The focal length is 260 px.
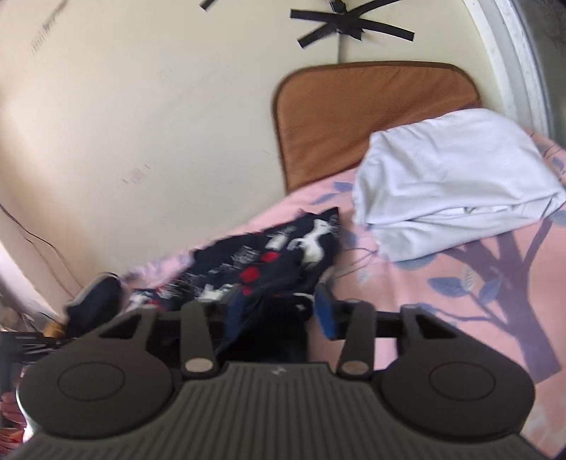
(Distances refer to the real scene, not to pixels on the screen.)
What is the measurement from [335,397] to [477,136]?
29.0 cm

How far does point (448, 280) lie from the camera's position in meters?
0.173

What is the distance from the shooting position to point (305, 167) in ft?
1.335

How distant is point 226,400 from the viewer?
0.160ft

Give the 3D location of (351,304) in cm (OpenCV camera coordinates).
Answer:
(2.4, 2.4, 9.2)

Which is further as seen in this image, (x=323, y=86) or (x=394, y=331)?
(x=323, y=86)

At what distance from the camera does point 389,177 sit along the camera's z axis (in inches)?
10.13

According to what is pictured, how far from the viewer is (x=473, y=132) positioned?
21.4 centimetres

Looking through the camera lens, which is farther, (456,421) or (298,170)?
(298,170)

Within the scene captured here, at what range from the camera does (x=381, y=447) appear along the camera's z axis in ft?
0.119

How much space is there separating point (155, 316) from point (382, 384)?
7.1 cm

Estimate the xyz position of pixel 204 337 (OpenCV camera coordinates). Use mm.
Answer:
(-23, 28, 70)

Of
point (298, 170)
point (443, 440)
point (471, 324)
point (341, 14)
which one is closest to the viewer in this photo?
point (443, 440)

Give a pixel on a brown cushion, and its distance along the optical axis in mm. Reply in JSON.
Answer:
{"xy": [371, 117], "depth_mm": 347}

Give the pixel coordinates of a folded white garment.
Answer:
(453,184)

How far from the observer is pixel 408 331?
72 mm

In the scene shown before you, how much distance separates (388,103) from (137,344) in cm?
40.5

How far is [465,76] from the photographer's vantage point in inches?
11.36

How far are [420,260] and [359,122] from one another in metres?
0.246
